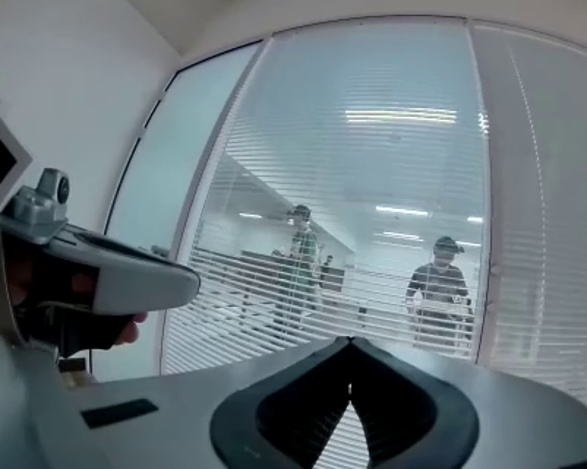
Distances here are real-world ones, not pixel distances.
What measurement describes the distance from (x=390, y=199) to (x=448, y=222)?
16.9 centimetres

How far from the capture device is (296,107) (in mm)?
775

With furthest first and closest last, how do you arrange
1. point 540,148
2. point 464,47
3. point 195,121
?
point 195,121 > point 464,47 > point 540,148

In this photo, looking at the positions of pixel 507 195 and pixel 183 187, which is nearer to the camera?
pixel 507 195

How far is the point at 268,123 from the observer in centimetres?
81.3

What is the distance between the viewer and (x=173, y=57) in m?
1.406

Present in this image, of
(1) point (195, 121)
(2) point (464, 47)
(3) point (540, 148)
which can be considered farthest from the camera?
(1) point (195, 121)

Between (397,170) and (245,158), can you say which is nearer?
(397,170)

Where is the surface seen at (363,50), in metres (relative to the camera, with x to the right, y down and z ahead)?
(0.253, -0.774, 0.721)

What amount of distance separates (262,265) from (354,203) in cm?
32.9

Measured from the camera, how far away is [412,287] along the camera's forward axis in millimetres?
480

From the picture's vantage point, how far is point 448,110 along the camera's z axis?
1.702 feet

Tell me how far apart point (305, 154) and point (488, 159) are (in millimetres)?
563

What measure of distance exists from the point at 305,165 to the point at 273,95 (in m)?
0.416

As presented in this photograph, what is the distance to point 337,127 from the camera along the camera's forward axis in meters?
0.675

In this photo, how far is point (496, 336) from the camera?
34.8 cm

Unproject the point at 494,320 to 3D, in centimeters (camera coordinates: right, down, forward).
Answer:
(44.9, 21.1, 35.9)

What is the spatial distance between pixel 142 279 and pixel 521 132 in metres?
0.870

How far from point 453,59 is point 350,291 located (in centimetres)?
91.8

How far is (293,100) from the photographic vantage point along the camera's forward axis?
31.18 inches

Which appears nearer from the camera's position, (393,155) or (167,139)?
(393,155)

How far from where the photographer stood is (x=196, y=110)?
3.543 feet

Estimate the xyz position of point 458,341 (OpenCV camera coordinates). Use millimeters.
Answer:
(373, 261, 395)
